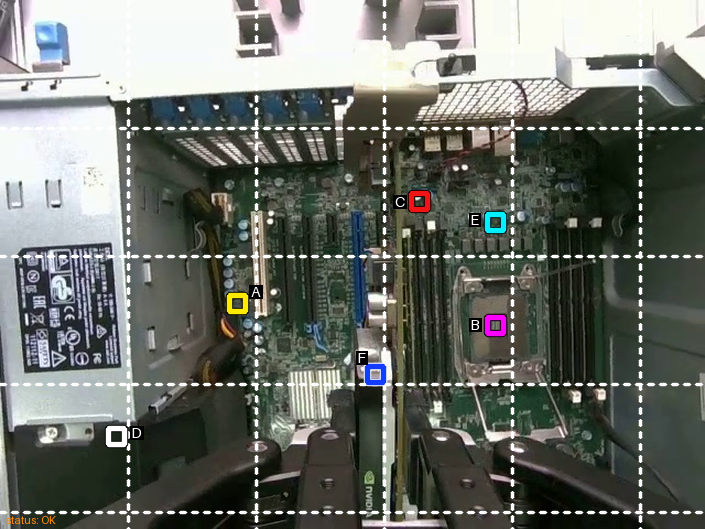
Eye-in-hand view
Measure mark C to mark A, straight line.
Roughly 6.9 inches.

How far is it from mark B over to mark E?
Roughly 3.5 inches.

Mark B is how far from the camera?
Roughly 14.5 inches.

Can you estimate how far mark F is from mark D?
Roughly 6.6 inches.

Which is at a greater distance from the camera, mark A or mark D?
Mark A.

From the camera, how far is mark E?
Roughly 14.5 inches.

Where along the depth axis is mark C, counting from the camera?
Roughly 14.4 inches.

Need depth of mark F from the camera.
Roughly 5.2 inches.

